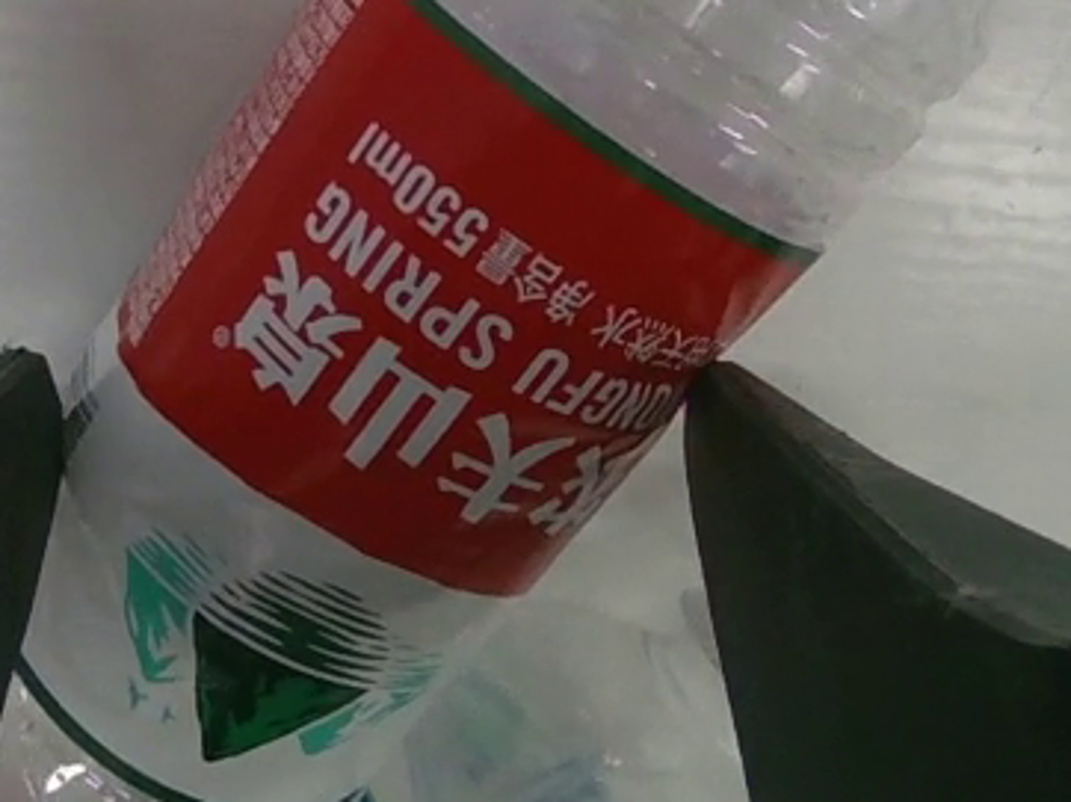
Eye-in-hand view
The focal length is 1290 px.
Can I get the width of the label at (x=439, y=297) (meters)? Number only.
0.06
Along the viewing direction, how far away is the label at (x=439, y=297) (meters)? Number only.
0.13
